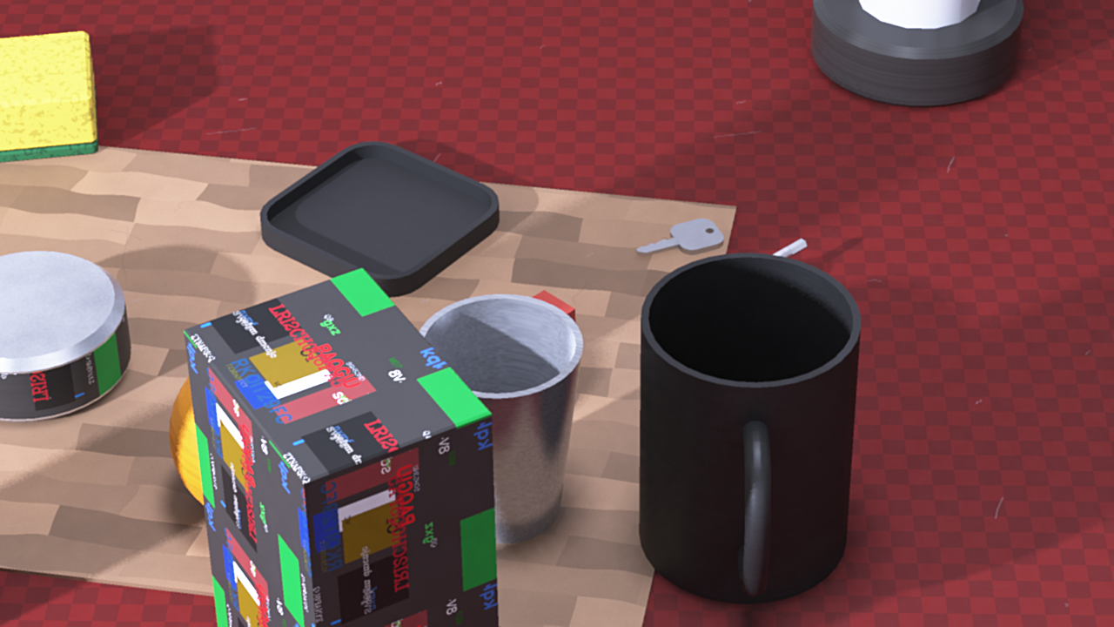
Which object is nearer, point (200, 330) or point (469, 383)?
point (200, 330)

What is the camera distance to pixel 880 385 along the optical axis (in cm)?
125.5

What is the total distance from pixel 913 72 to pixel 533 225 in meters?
0.211

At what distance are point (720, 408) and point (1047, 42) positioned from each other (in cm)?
46.7

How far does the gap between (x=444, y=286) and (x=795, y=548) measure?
25.5 centimetres

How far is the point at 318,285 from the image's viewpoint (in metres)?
1.030

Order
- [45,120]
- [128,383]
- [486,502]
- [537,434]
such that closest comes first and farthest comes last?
[486,502] → [537,434] → [128,383] → [45,120]

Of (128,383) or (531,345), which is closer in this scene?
(531,345)

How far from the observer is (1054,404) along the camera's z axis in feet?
4.078

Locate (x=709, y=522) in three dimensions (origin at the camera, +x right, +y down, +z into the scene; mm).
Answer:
(60, 82, 1121)

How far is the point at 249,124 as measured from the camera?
1.422m

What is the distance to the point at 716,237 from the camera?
1.335m

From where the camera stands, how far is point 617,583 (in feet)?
3.785

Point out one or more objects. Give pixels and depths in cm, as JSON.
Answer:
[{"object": "tray", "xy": [380, 217], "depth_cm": 135.0}, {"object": "cup", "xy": [521, 421], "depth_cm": 112.4}]

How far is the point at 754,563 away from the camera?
1.081 metres

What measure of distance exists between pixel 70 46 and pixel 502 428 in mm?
402

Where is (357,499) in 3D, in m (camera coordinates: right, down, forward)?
(-0.067, 0.062, 0.962)

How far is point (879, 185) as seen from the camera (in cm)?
137.5
